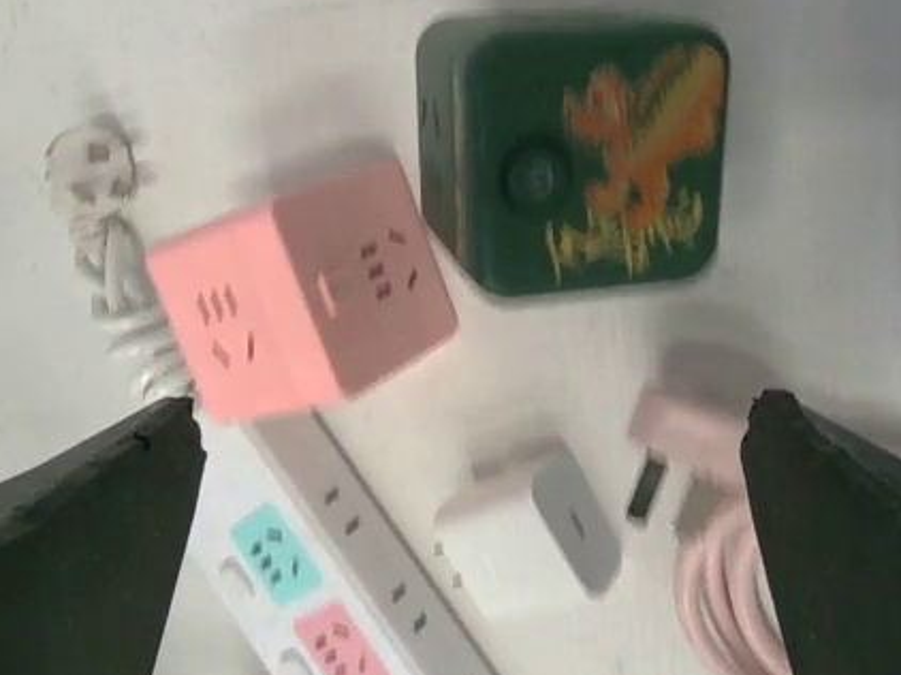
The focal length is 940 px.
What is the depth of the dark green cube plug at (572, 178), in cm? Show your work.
True size ≈ 5.7 cm
Opposite edges: (572, 13), (572, 291)
Size in the image = 291 − 13 = 278 px
Distance = focal length × true size / size in the image = 940 × 5.7 / 278 = 19.3 cm
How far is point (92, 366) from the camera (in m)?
0.408
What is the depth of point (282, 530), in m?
0.328
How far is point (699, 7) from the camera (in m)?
0.225
